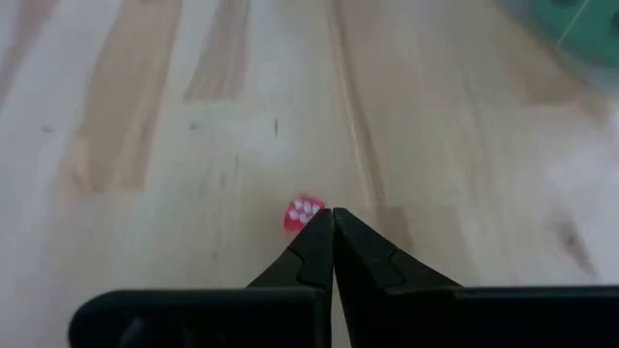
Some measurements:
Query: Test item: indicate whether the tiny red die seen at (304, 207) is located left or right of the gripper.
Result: left
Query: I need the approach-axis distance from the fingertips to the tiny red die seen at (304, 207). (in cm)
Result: 1.9
